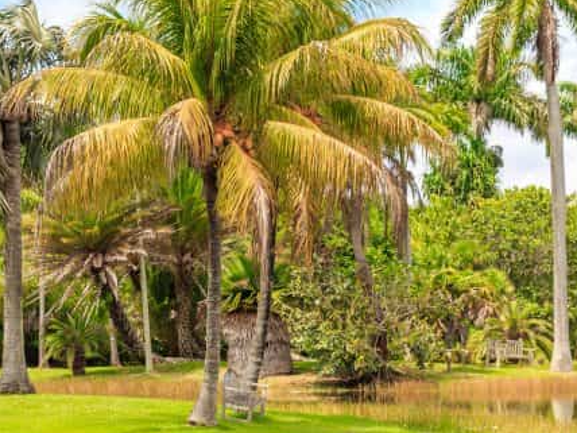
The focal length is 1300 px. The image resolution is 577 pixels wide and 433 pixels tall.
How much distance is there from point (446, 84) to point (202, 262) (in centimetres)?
3174

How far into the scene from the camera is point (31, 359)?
159 ft

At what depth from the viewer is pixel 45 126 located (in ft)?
112

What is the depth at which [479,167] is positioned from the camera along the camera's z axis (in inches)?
2960

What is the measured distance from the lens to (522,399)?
127 ft

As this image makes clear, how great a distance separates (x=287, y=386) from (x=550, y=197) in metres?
20.1

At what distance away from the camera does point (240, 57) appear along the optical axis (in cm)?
2539

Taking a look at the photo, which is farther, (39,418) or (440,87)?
(440,87)

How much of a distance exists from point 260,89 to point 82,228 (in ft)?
56.5

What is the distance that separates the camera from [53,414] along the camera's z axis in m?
26.4

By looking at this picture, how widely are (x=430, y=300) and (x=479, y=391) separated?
4.43m

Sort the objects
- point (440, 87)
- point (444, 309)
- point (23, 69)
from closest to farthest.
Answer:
1. point (23, 69)
2. point (444, 309)
3. point (440, 87)

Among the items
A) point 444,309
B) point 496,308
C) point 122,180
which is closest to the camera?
point 122,180

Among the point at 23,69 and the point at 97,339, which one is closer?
the point at 23,69

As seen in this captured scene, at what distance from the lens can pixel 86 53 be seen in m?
26.7

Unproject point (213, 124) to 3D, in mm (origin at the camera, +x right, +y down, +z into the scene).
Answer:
(-1476, -1810, 25628)

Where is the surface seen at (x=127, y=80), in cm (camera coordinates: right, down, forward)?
(-314, -266, 2519)

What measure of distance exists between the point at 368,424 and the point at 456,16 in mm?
25836

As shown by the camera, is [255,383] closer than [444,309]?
Yes

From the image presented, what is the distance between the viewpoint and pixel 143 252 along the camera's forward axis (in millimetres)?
41040

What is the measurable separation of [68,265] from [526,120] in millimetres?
41163

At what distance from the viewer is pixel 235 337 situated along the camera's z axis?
38.9 metres

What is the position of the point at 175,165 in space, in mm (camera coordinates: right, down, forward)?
(-2112, -963, 24342)
